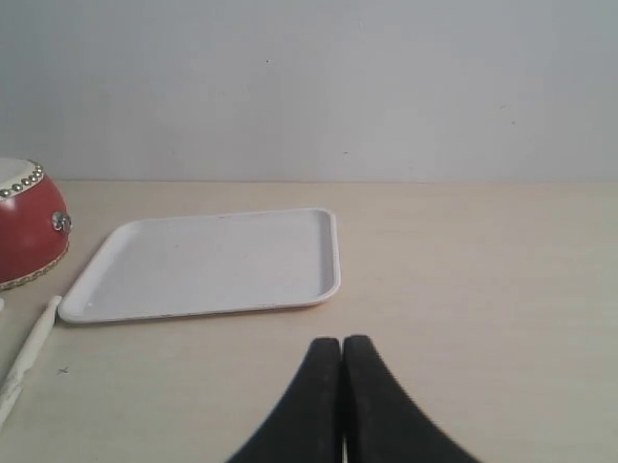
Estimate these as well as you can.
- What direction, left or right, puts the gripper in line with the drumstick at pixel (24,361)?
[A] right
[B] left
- [B] left
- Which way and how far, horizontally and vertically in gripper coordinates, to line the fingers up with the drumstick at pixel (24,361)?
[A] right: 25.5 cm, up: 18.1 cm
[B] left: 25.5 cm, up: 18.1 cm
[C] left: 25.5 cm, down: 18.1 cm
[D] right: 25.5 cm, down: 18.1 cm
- [C] left: 25.5 cm, down: 18.1 cm
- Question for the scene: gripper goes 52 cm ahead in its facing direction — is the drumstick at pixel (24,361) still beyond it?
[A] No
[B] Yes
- [A] No
